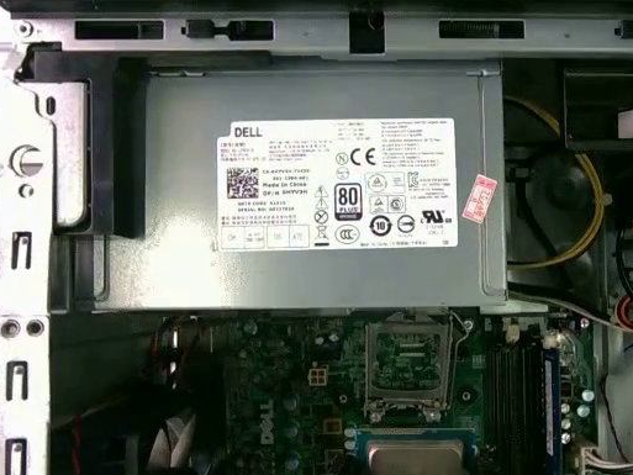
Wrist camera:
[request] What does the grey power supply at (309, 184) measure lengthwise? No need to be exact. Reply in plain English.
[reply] Measured along its longest side, the grey power supply at (309, 184) is about 116 millimeters.
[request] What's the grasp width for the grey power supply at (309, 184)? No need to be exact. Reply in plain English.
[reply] In reality, the grey power supply at (309, 184) is 80 millimeters wide.
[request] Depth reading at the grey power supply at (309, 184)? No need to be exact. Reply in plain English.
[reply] From where the picture was taken, the grey power supply at (309, 184) is about 159 millimeters away.
